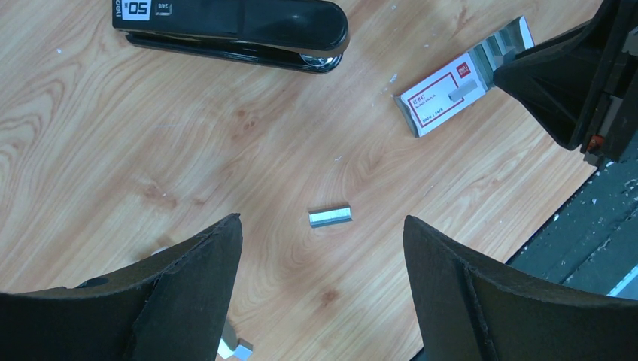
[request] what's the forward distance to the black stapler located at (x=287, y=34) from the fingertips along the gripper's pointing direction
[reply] approx. 102 millimeters
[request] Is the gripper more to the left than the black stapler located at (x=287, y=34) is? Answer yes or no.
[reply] no
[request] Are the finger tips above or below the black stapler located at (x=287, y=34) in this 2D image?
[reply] below
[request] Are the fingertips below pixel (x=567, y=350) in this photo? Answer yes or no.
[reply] no
